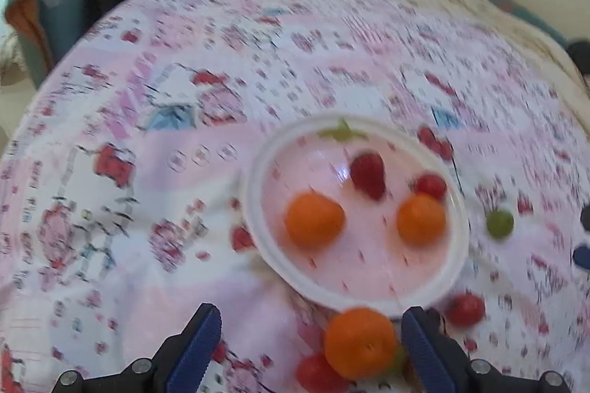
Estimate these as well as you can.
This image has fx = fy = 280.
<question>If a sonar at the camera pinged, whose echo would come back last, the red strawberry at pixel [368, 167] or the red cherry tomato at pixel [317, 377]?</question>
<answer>The red strawberry</answer>
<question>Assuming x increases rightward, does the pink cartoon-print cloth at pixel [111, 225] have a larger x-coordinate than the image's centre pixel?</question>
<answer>No</answer>
